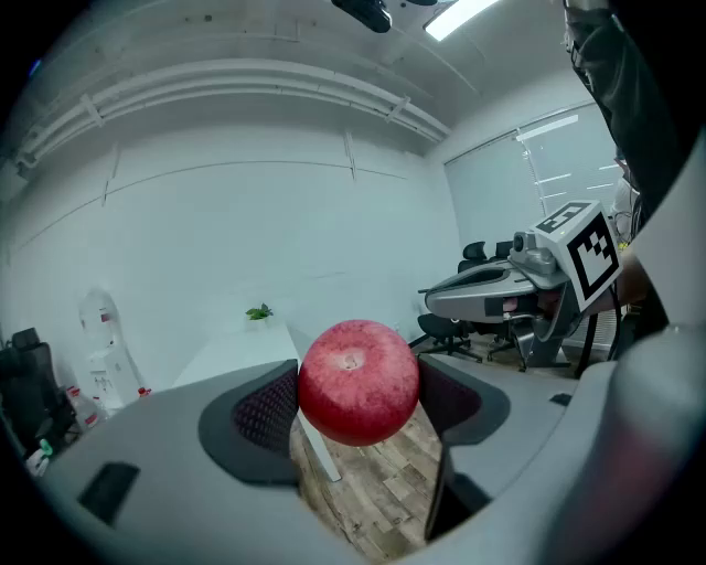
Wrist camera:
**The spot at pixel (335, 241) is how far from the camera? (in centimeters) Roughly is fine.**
149 cm

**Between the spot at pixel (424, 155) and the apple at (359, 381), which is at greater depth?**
the spot at pixel (424, 155)

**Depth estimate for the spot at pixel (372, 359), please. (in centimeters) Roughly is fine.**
8 cm

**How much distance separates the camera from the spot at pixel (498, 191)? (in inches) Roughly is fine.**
56 in

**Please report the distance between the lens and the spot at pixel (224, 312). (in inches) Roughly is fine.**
42 in

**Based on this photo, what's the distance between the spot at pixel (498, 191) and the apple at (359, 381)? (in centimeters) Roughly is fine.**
240 cm

